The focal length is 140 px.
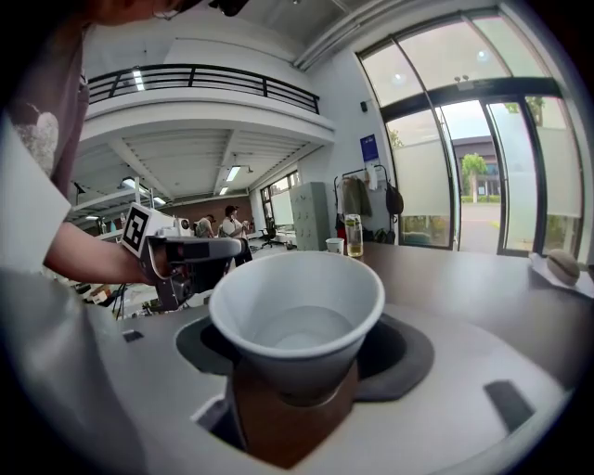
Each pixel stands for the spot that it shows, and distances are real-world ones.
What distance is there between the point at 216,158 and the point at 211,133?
1111 mm

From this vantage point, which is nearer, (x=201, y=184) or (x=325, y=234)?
(x=325, y=234)

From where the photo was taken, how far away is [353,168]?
246.3 cm

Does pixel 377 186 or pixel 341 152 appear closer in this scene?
pixel 377 186

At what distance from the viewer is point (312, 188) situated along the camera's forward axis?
117.30 inches

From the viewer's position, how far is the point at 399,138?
6.171 feet

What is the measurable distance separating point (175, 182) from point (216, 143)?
2.720 meters

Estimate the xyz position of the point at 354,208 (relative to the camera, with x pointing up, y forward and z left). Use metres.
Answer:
(0.391, 2.236, -0.918)

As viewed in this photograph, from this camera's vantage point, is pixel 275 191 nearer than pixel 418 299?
No

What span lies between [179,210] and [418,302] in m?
7.388

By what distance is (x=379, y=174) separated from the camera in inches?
79.70

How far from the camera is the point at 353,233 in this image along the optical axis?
55.9 centimetres

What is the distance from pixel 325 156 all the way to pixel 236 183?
13.651 feet

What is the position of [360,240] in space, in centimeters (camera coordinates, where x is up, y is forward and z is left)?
(-3.9, 56.2, -25.9)

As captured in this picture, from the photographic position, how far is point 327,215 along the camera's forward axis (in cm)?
325.2

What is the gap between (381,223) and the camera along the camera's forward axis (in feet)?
7.254

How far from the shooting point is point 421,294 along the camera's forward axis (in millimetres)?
251
